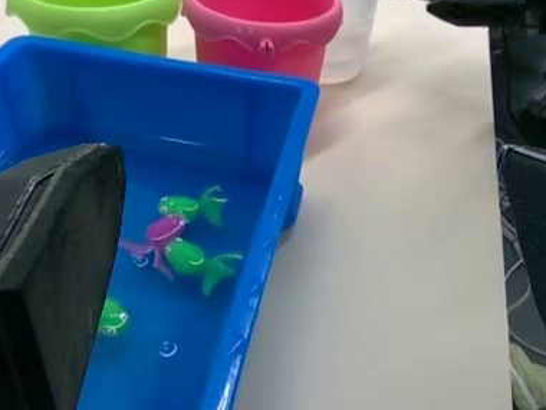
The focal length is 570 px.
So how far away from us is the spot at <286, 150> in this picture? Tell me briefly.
10 inches, roughly.

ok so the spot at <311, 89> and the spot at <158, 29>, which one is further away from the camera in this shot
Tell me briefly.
Farther: the spot at <158, 29>

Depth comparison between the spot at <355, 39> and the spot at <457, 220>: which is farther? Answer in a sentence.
The spot at <355, 39> lies farther out.

